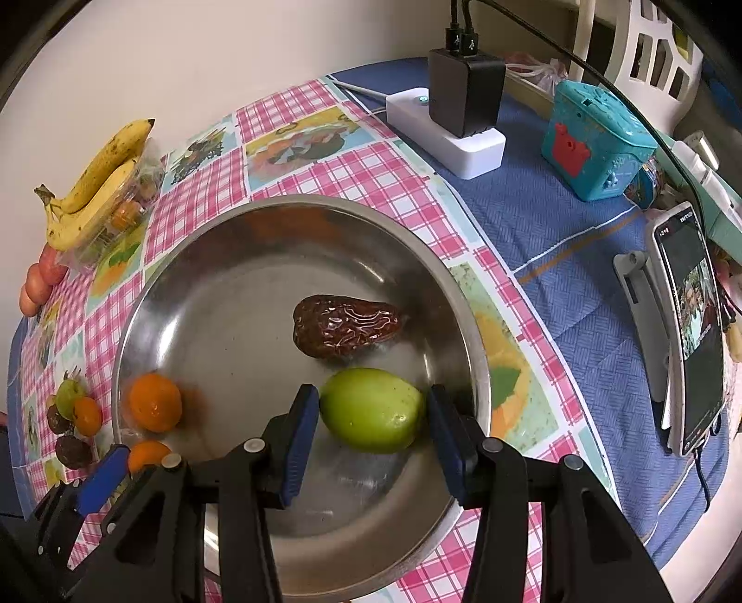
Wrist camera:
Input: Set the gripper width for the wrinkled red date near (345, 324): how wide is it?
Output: 0.03m.
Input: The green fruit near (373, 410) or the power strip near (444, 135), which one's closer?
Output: The green fruit.
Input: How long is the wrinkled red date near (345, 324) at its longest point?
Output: 0.05m.
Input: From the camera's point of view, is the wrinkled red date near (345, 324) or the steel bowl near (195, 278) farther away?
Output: The steel bowl.
